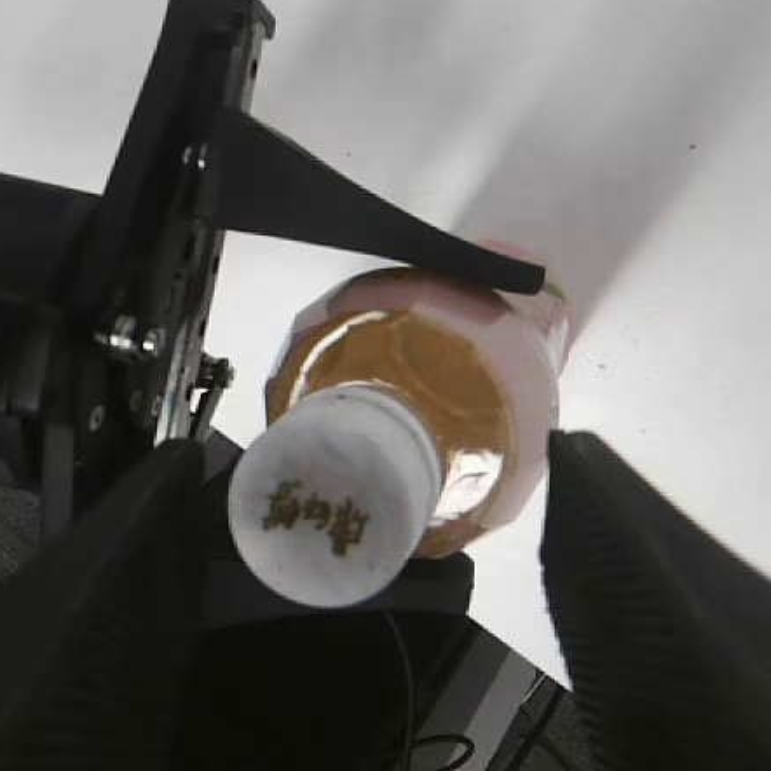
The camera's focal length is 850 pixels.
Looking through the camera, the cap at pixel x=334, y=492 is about 12cm away.
